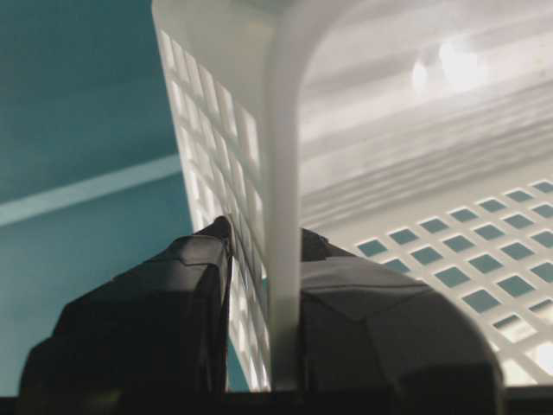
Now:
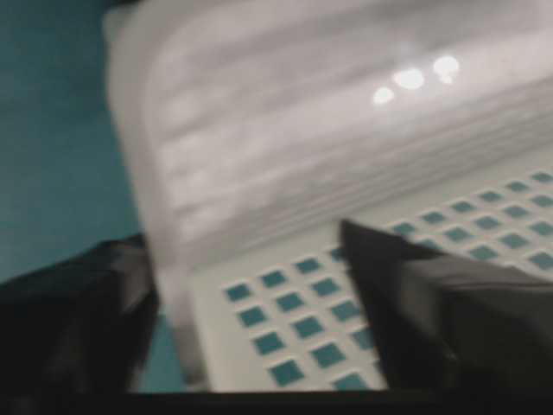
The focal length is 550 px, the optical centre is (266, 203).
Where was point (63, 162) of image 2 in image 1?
[32, 81]
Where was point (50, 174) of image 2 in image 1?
[24, 89]
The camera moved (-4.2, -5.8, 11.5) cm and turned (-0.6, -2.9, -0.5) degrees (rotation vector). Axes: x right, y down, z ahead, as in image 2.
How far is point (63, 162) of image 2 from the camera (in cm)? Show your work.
Match in image 1: (32, 81)
Lens distortion: small
Without the rotation = (32, 81) rotated by (0.6, 2.9, 0.5) degrees = (65, 76)
Shift in y = 76 - 162 = -86 px
Pixels from centre = 76 - 203 = -127 px
Depth = (focal length * move down - pixels from centre * move ahead) / shift = (550 * (-5.8) - (-127) * 11.5) / (-86) = (-3190 - (-1460.5)) / (-86) = -1729.5 / (-86) = 20.1 cm
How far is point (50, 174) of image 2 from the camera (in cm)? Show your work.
Match in image 1: (24, 89)
Lens distortion: small
Without the rotation = (24, 89) rotated by (0.6, 2.9, 0.5) degrees = (57, 83)
Shift in y = 83 - 174 = -91 px
Pixels from centre = 83 - 203 = -120 px
Depth = (focal length * move down - pixels from centre * move ahead) / shift = (550 * (-5.8) - (-120) * 11.5) / (-91) = (-3190 - (-1380)) / (-91) = -1810 / (-91) = 19.9 cm
